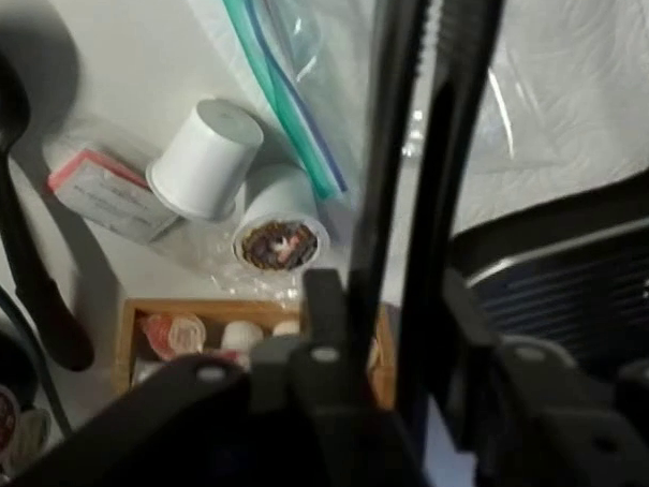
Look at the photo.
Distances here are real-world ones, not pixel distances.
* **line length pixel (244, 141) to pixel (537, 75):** 0.144 metres
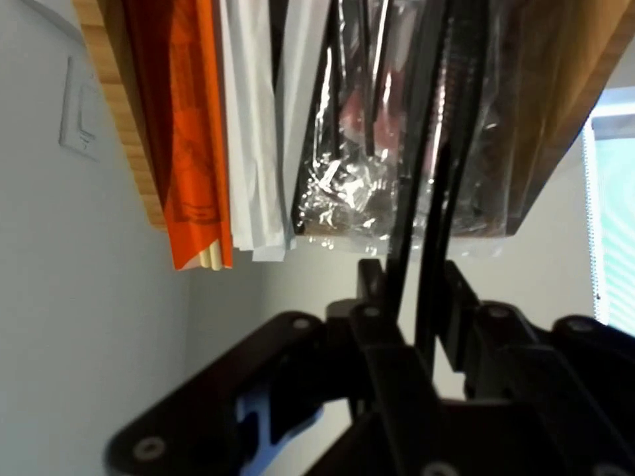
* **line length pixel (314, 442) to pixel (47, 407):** 0.435 metres
